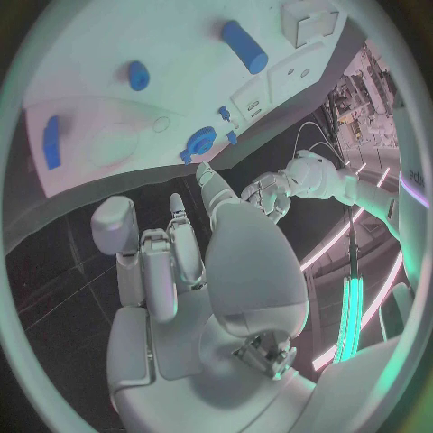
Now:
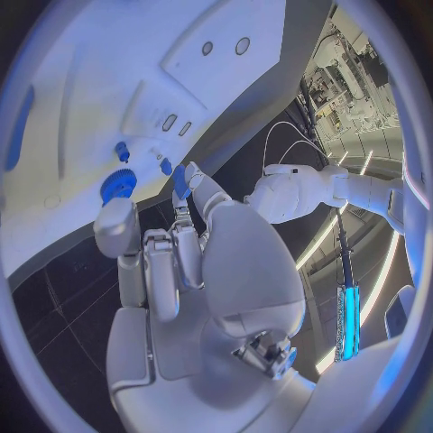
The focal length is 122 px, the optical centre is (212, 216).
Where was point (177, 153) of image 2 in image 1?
[239, 129]
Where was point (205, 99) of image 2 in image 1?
[274, 98]
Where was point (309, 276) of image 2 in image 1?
[315, 278]
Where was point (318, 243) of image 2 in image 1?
[326, 247]
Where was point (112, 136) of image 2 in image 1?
[226, 99]
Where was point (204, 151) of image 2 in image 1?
[251, 133]
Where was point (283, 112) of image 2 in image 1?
[311, 114]
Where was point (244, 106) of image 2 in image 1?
[288, 106]
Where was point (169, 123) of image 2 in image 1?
[253, 105]
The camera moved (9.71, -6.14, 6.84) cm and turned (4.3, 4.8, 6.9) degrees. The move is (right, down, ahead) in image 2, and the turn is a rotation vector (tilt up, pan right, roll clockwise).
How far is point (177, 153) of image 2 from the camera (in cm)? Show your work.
Match in image 1: (239, 129)
Lens distortion: too large to triangulate
Depth by eye ≈ 22.8 cm
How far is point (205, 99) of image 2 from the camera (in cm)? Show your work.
Match in image 1: (274, 98)
Lens distortion: too large to triangulate
Depth by eye ≈ 14.0 cm
